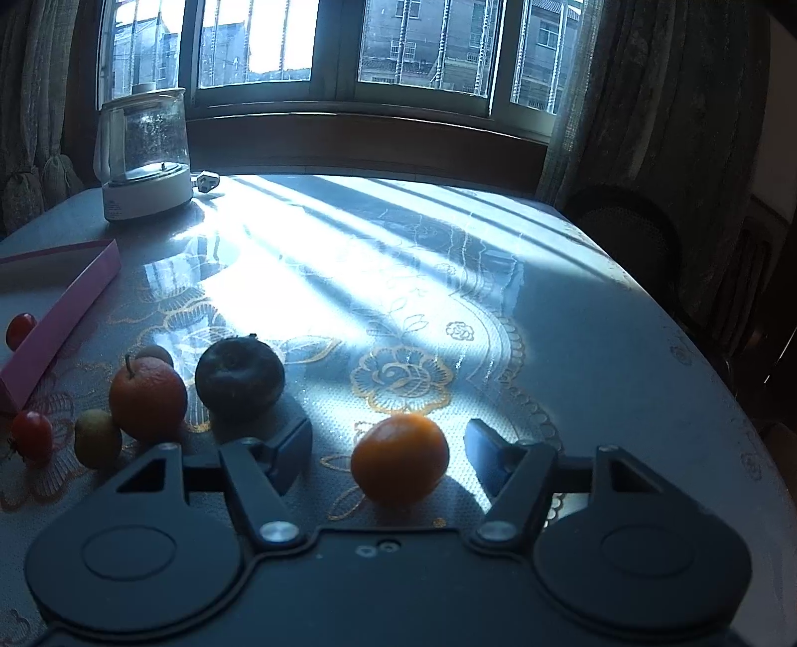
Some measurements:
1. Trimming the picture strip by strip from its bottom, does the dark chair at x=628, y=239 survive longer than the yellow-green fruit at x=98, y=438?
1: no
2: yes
2
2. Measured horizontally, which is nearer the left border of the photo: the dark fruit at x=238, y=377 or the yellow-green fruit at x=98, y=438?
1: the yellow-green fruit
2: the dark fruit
1
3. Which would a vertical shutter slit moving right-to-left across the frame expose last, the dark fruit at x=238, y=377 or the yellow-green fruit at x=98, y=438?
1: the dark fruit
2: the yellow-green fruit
2
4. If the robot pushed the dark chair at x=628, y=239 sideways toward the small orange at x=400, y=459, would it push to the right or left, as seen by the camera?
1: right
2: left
2
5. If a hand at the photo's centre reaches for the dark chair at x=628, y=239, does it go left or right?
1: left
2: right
2
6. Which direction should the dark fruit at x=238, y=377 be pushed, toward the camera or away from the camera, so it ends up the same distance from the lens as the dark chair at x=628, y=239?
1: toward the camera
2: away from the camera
2
